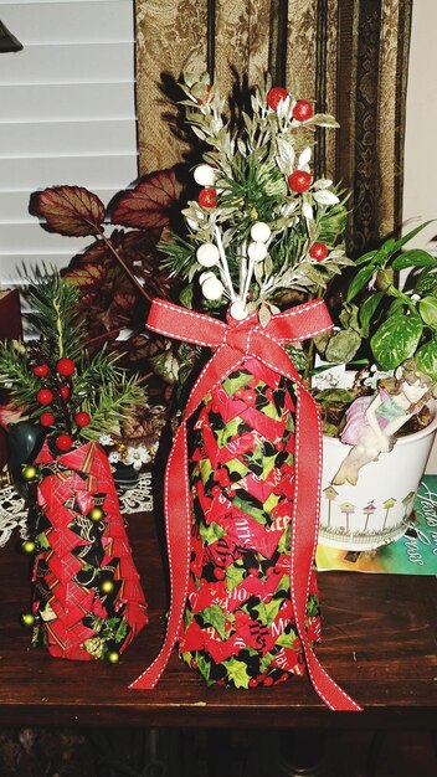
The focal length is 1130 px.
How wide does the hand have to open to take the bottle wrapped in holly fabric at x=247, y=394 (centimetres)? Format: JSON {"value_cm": 10.0}
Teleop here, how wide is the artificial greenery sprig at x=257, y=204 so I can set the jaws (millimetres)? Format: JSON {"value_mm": 129}
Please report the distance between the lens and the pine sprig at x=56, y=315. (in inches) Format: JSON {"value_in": 38.6}
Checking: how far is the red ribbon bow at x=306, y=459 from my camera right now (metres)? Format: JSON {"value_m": 0.964}
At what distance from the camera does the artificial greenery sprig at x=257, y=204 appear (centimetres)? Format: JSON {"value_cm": 89.2}
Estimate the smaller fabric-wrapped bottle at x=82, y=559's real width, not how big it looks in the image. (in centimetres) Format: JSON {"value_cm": 8.2}
